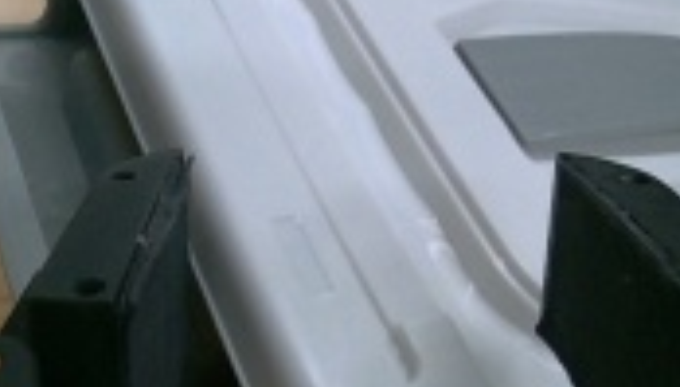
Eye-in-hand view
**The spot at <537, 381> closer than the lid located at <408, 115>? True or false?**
True

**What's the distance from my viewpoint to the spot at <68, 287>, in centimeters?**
7.2 cm

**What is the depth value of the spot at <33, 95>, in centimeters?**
12.2 cm

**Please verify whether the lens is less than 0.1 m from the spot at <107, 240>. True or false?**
True

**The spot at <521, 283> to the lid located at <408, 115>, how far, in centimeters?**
3.9 cm

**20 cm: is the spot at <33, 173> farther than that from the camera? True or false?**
False

